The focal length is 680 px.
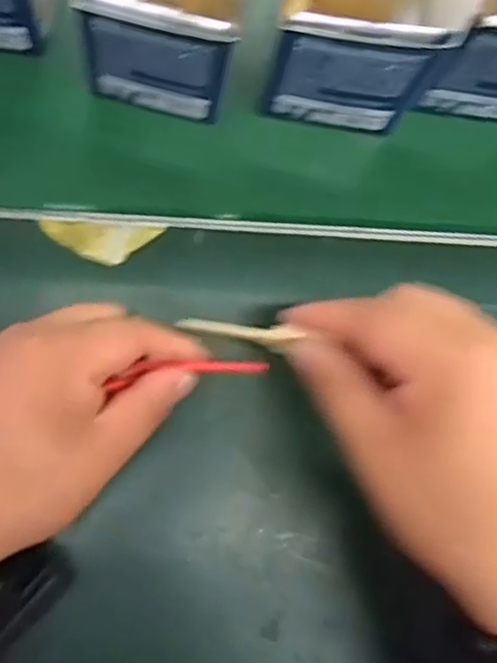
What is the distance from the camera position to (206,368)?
33.1 cm

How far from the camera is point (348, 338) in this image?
0.956 feet

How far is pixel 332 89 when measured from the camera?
1.198ft

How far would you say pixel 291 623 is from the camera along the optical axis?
1.175ft

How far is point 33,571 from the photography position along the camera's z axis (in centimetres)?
30.7

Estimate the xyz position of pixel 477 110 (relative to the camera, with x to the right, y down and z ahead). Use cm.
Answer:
(13.1, -13.2, 40.7)

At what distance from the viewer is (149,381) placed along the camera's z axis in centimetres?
31.2

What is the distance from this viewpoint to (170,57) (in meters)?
0.334

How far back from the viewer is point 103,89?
1.240 ft

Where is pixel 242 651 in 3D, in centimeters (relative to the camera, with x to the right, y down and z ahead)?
(-0.6, 15.1, 35.5)

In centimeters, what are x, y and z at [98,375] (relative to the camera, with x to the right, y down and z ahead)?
(-6.5, 1.7, 28.7)

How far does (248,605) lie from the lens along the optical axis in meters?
0.361
